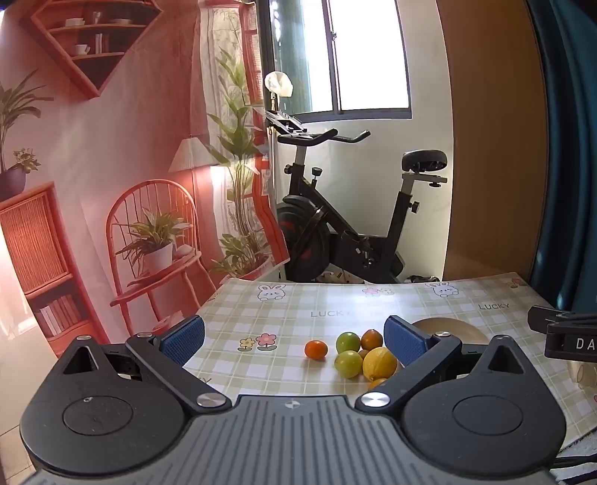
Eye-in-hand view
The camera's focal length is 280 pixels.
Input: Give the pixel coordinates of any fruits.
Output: x=354, y=354
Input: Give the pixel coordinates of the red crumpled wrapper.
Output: no red crumpled wrapper in view
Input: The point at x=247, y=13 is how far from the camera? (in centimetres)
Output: 102.9
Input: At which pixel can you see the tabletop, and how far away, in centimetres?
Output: x=261, y=309, 65.0 cm
